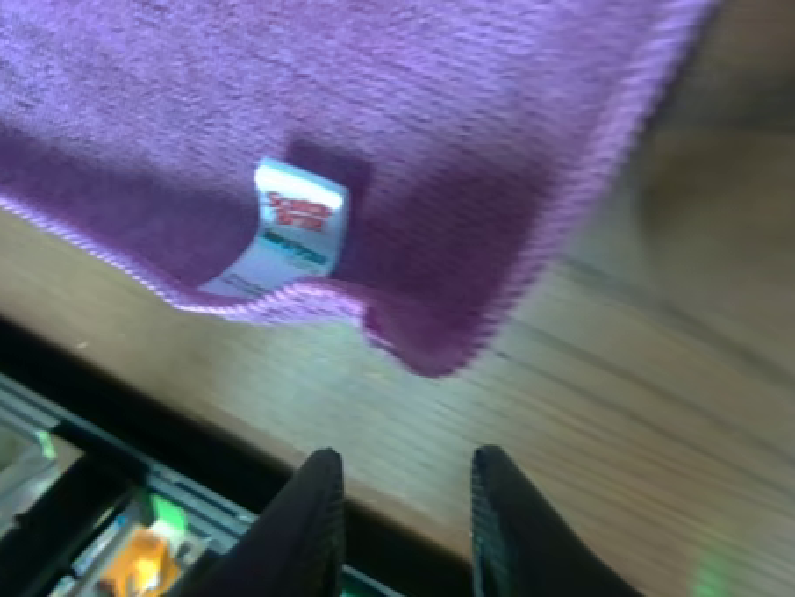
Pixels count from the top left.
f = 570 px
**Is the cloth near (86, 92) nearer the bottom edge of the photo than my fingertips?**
No.

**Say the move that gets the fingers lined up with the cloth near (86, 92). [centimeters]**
7.4 cm left and 5.6 cm up should do it.

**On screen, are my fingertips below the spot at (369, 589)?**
No.

